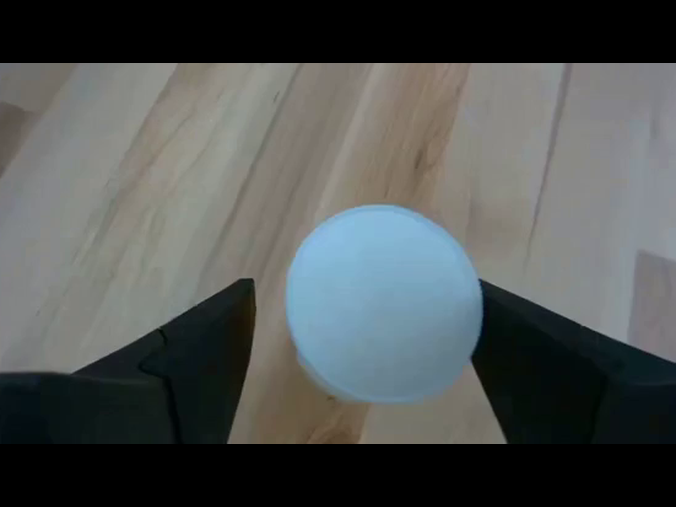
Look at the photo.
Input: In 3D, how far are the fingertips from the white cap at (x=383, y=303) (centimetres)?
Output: Estimated at 2.1 centimeters.
